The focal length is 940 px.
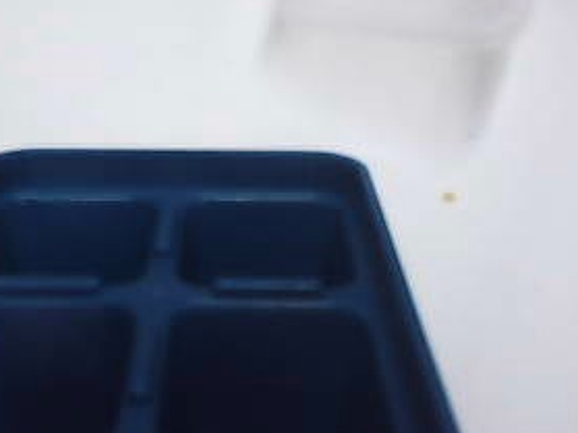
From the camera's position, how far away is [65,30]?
0.271 meters

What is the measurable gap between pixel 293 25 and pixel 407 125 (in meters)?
0.049

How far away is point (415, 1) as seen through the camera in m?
0.290

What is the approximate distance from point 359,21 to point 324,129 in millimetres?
46

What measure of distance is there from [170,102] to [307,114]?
3.8 cm

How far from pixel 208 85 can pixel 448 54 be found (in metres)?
0.072

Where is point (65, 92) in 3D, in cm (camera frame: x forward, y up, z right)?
(25.7, 3.5, -6.2)

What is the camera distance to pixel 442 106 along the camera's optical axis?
26.5 centimetres

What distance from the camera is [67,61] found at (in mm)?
264

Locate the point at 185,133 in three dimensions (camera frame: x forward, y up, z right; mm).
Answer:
(252, 22, -28)

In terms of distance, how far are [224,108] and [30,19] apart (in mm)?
67

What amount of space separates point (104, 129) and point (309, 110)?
0.057m

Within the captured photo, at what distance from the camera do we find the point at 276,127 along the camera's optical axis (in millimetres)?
256

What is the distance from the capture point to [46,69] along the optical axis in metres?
0.262

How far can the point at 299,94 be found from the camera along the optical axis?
264 millimetres

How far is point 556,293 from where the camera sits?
232mm

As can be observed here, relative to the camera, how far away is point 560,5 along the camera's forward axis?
0.294m

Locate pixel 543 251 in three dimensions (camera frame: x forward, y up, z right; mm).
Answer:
(239, -8, 63)
